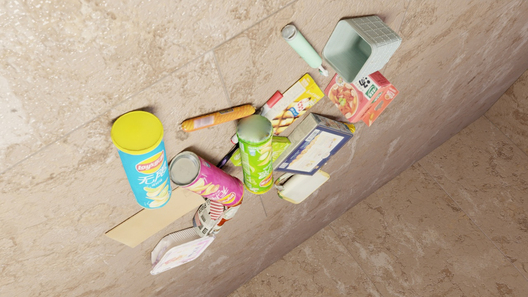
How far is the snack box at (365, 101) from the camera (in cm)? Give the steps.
Edge pixels: (334, 74), (378, 116)
Real size across the view ~ 13.3 cm
Size in pixels = sqrt((378 - 334)**2 + (116 - 74)**2) = 61 px
Focal length ~ 380 px
Distance from the camera = focal length * real size / size in pixels = 380 * 13.3 / 61 = 82.9 cm
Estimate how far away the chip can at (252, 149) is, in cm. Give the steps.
Edge pixels: (254, 114), (254, 194)
Real size across the view ~ 16.8 cm
Size in pixels = 194 - 114 = 80 px
Distance from the camera = focal length * real size / size in pixels = 380 * 16.8 / 80 = 79.8 cm
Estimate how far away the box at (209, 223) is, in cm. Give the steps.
Edge pixels: (214, 202), (200, 236)
Real size across the view ~ 9.9 cm
Size in pixels = sqrt((214 - 200)**2 + (236 - 202)**2) = 37 px
Distance from the camera = focal length * real size / size in pixels = 380 * 9.9 / 37 = 101.7 cm
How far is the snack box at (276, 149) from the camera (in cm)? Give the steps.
Edge pixels: (232, 163), (290, 142)
Real size across the view ~ 14.8 cm
Size in pixels = sqrt((290 - 232)**2 + (163 - 142)**2) = 62 px
Distance from the camera = focal length * real size / size in pixels = 380 * 14.8 / 62 = 90.7 cm
